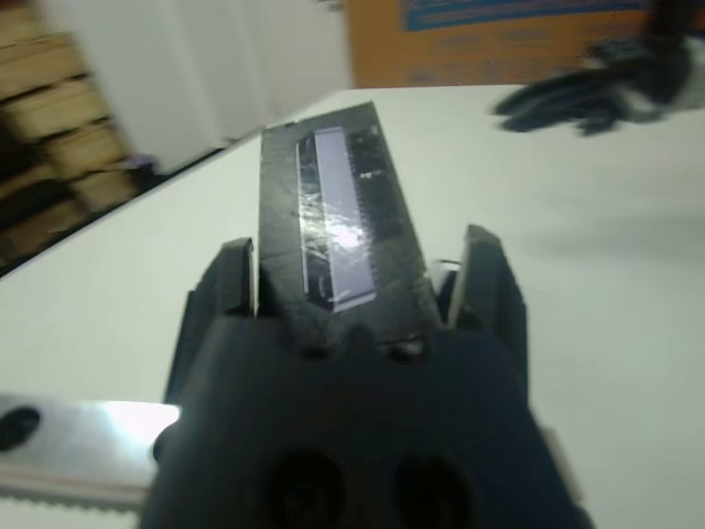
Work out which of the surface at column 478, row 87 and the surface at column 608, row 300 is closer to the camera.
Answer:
the surface at column 608, row 300
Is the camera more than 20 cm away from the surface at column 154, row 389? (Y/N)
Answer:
Y
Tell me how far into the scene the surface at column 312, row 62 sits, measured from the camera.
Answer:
223.3 cm
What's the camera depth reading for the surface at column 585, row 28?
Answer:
124.3 cm
